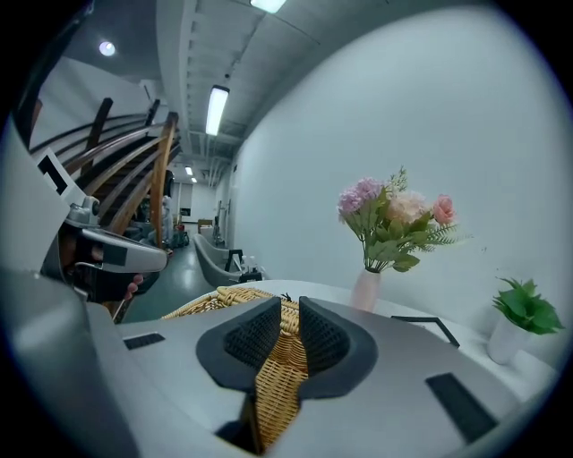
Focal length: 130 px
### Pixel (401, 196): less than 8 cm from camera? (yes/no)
no

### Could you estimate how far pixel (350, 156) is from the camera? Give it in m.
0.57 m

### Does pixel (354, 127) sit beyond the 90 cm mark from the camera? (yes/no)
no

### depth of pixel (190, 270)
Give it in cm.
193 cm

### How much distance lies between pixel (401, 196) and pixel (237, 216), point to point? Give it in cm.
251 cm

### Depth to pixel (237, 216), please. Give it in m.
2.43 m

